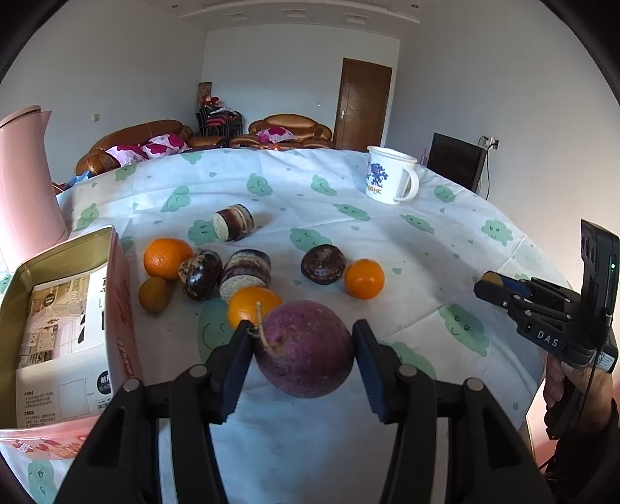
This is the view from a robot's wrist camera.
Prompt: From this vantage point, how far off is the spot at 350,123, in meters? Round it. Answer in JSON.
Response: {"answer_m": 3.65}

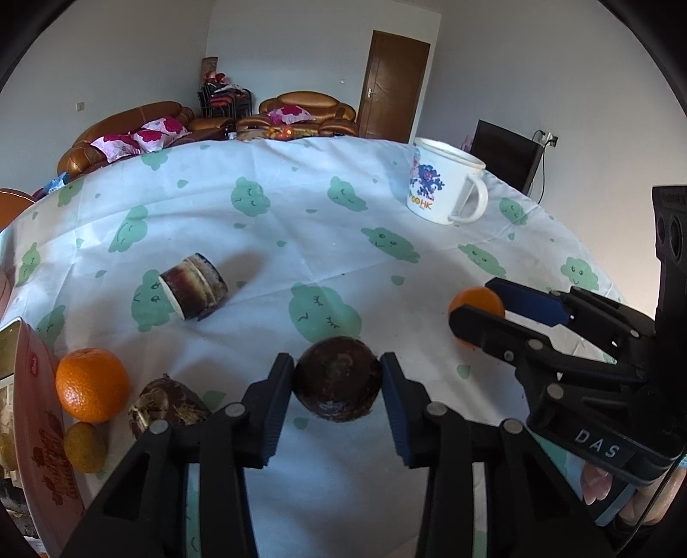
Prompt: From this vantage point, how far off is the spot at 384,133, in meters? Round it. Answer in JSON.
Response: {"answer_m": 3.57}

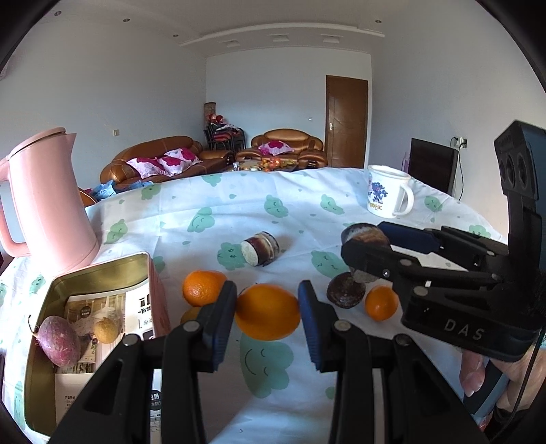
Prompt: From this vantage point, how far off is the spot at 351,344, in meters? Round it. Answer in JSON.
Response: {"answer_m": 0.07}

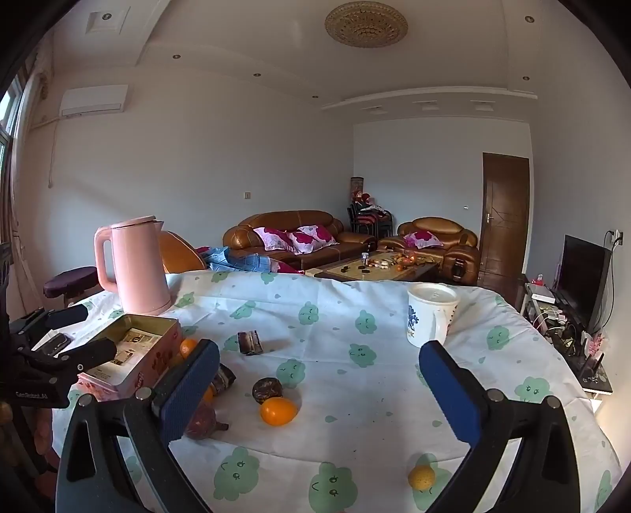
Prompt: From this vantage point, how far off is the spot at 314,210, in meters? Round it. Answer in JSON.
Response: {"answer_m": 3.75}

